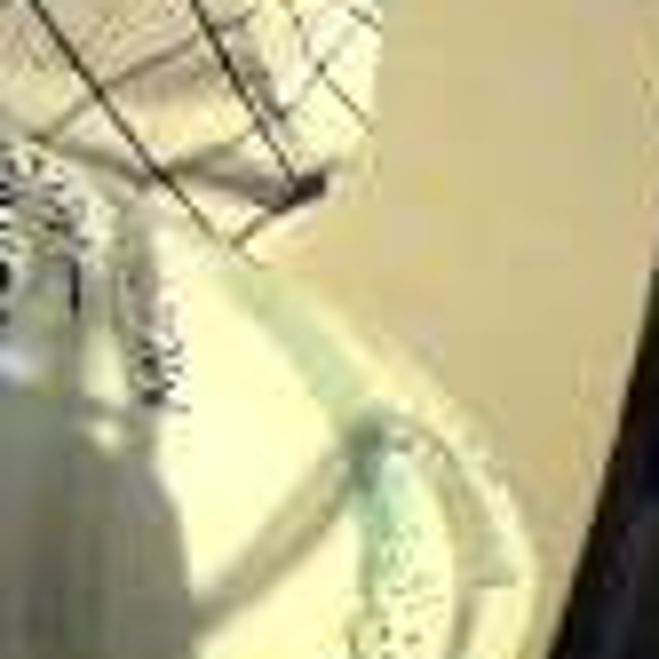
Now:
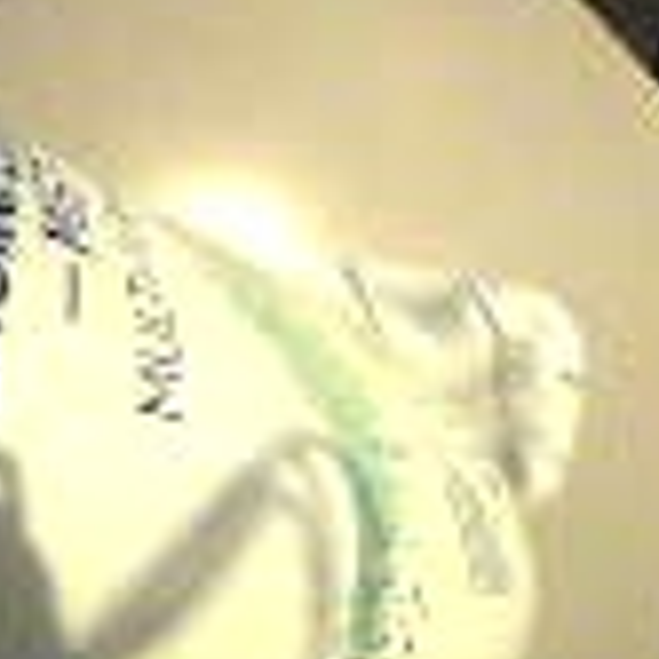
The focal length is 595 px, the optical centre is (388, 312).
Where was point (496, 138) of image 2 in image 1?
out of view
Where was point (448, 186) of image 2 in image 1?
out of view
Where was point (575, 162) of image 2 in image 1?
out of view
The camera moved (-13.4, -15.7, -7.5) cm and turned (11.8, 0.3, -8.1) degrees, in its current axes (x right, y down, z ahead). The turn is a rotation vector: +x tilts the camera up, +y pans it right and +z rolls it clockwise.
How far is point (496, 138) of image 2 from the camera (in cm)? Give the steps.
Match in image 1: out of view, so can't triangulate
Depth by eye ≈ 52.5 cm
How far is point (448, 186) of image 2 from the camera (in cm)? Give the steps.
Match in image 1: out of view, so can't triangulate
Depth by eye ≈ 48.7 cm
